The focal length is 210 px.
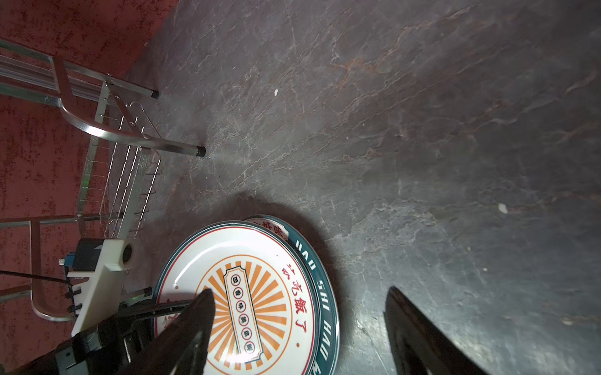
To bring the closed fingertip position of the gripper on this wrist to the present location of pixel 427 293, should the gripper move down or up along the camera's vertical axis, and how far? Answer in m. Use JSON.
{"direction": "down", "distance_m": 0.029}

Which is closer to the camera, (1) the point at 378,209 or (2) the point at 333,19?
(1) the point at 378,209

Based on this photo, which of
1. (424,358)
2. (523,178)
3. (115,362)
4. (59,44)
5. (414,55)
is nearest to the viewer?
(424,358)

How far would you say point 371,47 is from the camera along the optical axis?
19.4cm

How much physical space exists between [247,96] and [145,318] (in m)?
0.265

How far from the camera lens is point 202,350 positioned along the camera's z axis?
0.085 m

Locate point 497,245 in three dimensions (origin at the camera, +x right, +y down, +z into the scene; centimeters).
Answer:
(13.3, 3.9, 14.0)

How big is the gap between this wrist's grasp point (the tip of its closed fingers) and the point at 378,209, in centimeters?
11.8

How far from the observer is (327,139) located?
21.5cm

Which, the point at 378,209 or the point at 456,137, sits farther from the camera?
the point at 378,209

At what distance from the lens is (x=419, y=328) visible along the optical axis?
0.222 feet

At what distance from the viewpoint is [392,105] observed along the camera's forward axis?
0.594ft

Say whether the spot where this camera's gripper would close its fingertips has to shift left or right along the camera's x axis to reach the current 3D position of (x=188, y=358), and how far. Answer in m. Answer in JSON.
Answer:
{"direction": "left", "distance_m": 0.040}

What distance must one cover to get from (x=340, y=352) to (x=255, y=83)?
300 mm

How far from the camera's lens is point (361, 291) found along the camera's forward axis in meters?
0.189

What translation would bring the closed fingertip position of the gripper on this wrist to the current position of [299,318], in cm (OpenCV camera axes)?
(0.4, 6.8, 10.1)

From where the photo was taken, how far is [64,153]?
605 mm

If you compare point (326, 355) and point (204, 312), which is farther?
point (326, 355)

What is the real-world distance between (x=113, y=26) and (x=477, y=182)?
725 millimetres

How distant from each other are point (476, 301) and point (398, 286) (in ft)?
0.162

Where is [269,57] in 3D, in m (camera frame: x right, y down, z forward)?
(-0.035, -0.148, 0.268)

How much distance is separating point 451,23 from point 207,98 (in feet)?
1.060

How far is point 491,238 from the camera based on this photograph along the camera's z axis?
142mm

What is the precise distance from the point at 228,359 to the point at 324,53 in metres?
0.322

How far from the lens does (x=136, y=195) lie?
0.296 metres

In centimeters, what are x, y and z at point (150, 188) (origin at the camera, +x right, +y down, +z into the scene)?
(-30.9, 1.3, 44.7)

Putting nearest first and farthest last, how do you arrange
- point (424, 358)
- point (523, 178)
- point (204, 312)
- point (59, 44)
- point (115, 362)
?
point (424, 358), point (204, 312), point (523, 178), point (115, 362), point (59, 44)
